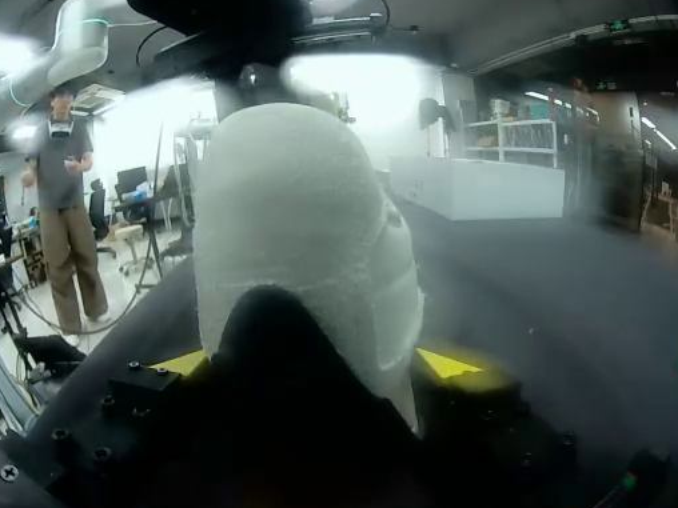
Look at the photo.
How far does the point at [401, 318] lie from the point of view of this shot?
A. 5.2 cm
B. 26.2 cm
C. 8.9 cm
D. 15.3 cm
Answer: C
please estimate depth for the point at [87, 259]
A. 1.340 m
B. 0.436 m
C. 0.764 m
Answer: A
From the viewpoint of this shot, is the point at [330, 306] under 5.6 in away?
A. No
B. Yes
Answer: B
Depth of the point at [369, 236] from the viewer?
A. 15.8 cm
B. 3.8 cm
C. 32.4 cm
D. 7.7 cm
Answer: D
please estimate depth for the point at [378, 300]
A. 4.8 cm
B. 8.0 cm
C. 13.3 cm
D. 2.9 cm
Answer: B
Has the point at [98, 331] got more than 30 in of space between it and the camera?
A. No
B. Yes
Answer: B
